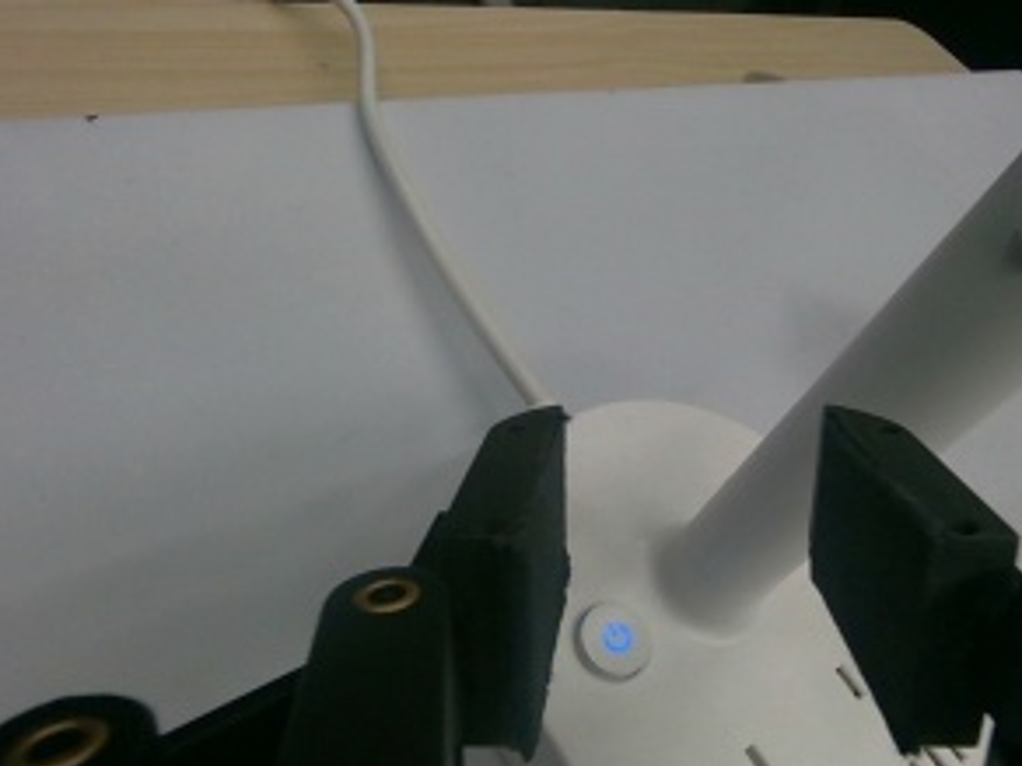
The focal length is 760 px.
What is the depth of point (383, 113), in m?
0.272
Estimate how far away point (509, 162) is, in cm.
28.1
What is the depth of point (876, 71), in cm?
49.1
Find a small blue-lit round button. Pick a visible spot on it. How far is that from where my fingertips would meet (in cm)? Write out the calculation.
Where the fingertips would meet: at (688, 470), depth ≈ 11.4 cm
Small blue-lit round button: at (610, 627), depth ≈ 15.5 cm
Ahead = object depth − fingertip depth = 15.5 − 11.4 = 4.1 cm
Right of the fingertips ≈ -1.2 cm
Down from the fingertips ≈ 3.5 cm
Total distance = √(ahead² + right² + down²) = √(4.1² + (-1.2)² + 3.5²) = 5.5 cm
